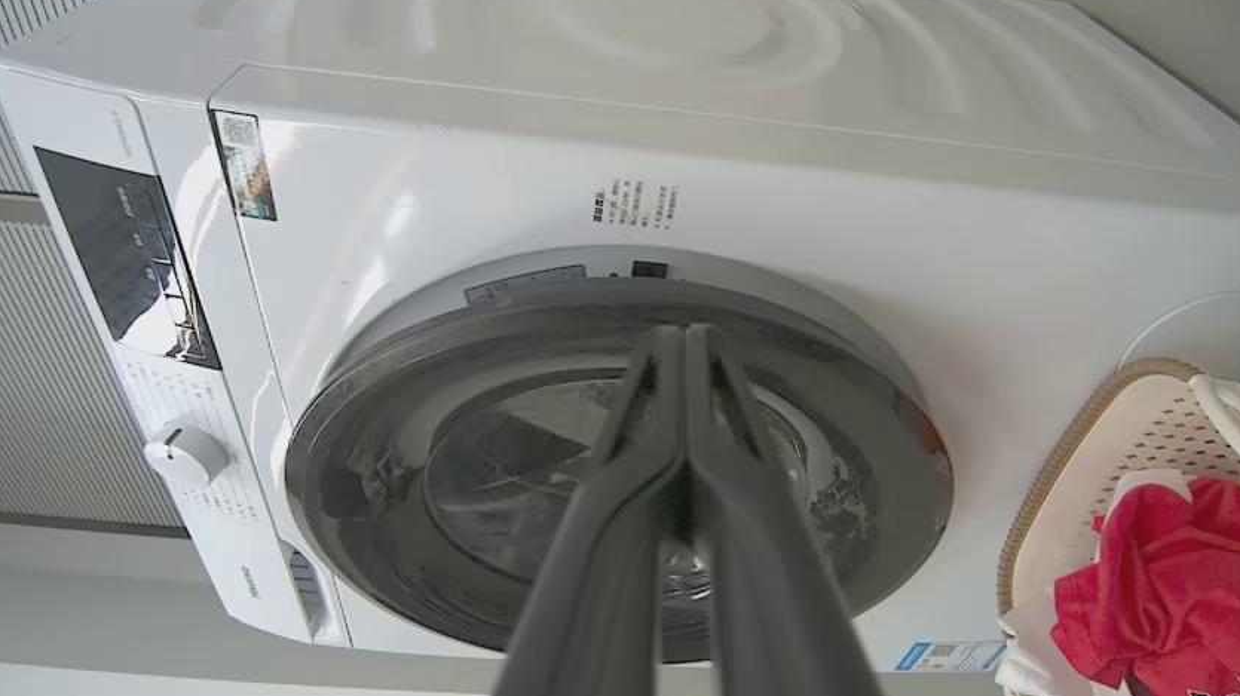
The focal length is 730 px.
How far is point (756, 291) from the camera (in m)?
0.421
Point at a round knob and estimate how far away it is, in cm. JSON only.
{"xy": [183, 451], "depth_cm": 51.9}
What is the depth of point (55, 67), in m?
0.383
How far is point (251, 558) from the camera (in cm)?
60.7
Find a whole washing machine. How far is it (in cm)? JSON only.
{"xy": [434, 147], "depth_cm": 39.0}
